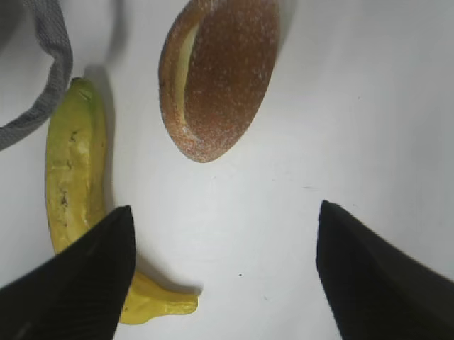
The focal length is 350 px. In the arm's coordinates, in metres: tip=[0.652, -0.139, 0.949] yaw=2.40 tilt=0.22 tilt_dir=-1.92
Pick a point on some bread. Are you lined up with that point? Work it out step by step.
Bread: at (219, 74)
Going straight down, the gripper lands at: (238, 147)
Error right in the picture ≈ -0.010 m
Error up in the picture ≈ 0.054 m
Picture right, in the arm's axes = (cos(yaw), sin(yaw)) = (cos(2.40), sin(2.40)) = (-0.737, 0.675)
Picture up, in the arm's axes = (-sin(yaw), cos(yaw)) = (-0.675, -0.737)
Move = error right × picture right + error up × picture up = -0.010 × (-0.737, 0.675) + 0.054 × (-0.675, -0.737) = (-0.029, -0.047) m
New position = tip + move = (0.652, -0.139) + (-0.029, -0.047) = (0.623, -0.186) m
Length of the move = √((-0.029)² + (-0.047)²) = 0.055 m
Lined up (within 0.02 m)? 0.055 ≥ 0.02, so no
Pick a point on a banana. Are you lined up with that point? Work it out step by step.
Banana: at (74, 176)
Going straight down, the gripper lands at: (238, 147)
Error right in the picture ≈ -0.118 m
Error up in the picture ≈ -0.018 m
Picture right, in the arm's axes = (cos(yaw), sin(yaw)) = (cos(2.40), sin(2.40)) = (-0.737, 0.675)
Picture up, in the arm's axes = (-sin(yaw), cos(yaw)) = (-0.675, -0.737)
Move = error right × picture right + error up × picture up = -0.118 × (-0.737, 0.675) + (-0.018) × (-0.675, -0.737) = (0.099, -0.066) m
New position = tip + move = (0.652, -0.139) + (0.099, -0.066) = (0.751, -0.205) m
Length of the move = √(0.099² + (-0.066)²) = 0.119 m
Lined up (within 0.02 m)? 0.119 ≥ 0.02, so no
